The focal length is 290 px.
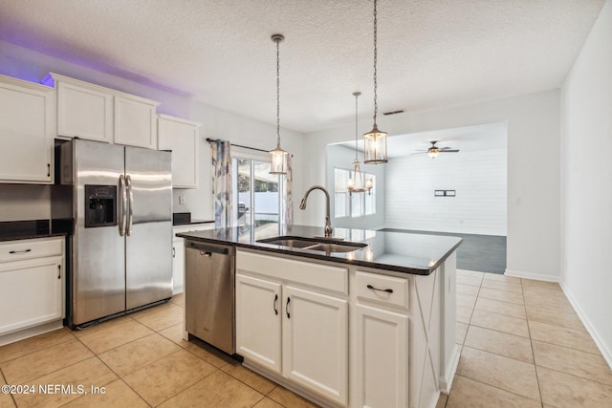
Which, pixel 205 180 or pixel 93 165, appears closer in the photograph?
pixel 93 165

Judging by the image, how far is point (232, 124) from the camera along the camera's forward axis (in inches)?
197

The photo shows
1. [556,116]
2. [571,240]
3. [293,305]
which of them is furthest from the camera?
[556,116]

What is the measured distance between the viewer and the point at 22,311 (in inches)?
95.3

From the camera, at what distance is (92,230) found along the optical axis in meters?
2.69

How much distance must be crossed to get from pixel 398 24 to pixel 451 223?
8.52 metres

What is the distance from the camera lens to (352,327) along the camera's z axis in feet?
4.85

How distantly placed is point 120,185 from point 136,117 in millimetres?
844

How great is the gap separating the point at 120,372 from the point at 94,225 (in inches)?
54.6

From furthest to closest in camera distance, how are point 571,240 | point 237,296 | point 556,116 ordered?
1. point 556,116
2. point 571,240
3. point 237,296

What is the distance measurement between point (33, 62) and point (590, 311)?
582cm

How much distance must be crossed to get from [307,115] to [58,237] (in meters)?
3.94

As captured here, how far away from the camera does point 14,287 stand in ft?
7.82

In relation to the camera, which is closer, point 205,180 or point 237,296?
point 237,296

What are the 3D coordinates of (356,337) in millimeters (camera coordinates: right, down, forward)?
(254, 678, 1459)

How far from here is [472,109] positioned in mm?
4605

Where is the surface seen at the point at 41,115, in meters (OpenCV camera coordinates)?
(-2.39, -0.80, 2.60)

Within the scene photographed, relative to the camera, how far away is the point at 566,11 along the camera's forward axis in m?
2.36

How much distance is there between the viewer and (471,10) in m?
2.34

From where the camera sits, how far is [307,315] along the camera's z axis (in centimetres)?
165

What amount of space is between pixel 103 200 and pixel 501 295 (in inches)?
181

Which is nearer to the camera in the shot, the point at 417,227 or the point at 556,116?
the point at 556,116

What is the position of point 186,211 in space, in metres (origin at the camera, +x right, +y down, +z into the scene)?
(-1.76, 0.11, 4.25)
